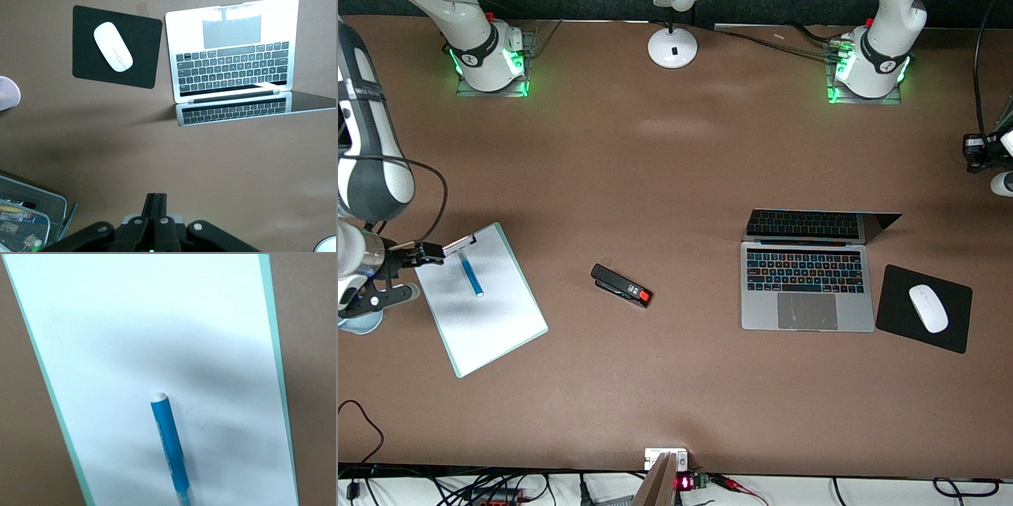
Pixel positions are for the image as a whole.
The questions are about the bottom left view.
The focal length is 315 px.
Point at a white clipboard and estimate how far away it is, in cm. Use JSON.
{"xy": [113, 324], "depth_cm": 28.0}
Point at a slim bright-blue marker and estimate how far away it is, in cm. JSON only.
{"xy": [171, 450], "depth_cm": 29.8}
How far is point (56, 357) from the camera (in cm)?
29.1
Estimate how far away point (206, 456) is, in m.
0.313
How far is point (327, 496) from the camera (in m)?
0.322
